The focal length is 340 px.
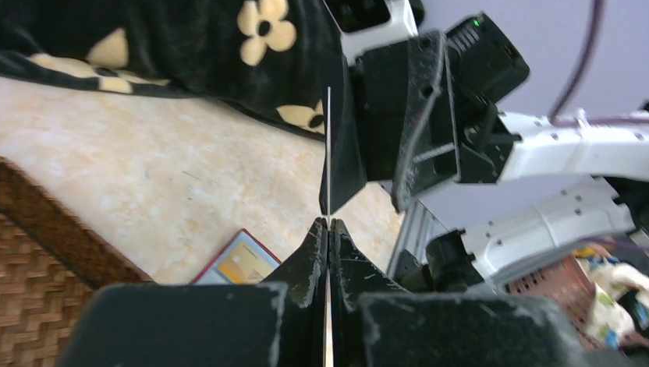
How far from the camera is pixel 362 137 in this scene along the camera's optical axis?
26.0 centimetres

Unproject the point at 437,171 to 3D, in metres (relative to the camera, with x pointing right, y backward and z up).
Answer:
(0.076, -0.225, 0.008)

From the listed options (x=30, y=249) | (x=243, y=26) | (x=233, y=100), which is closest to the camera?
(x=30, y=249)

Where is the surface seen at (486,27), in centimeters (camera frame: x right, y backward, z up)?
(13.3, -27.2, 12.8)

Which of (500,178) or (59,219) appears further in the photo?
(500,178)

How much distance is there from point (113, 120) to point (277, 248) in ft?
0.89

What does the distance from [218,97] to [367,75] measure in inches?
14.46

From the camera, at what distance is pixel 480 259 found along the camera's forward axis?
1.529ft

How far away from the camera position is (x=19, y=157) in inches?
13.20

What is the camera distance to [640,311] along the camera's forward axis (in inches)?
27.70

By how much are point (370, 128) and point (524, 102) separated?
574mm

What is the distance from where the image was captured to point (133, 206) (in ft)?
1.24

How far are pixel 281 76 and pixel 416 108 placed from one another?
0.39 meters

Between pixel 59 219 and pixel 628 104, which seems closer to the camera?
pixel 59 219

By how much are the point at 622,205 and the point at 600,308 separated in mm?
461

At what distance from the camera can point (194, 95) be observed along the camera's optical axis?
546 mm

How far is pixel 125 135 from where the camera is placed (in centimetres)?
42.7

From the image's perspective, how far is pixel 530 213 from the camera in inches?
17.87

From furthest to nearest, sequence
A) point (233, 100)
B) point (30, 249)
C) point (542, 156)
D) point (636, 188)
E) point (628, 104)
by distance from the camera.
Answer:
point (628, 104)
point (233, 100)
point (636, 188)
point (542, 156)
point (30, 249)

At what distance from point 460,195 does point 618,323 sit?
0.41m

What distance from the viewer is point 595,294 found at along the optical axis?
71.2cm

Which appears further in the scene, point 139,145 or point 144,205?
point 139,145

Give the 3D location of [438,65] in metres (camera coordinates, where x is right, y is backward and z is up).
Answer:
(0.071, -0.208, 0.073)
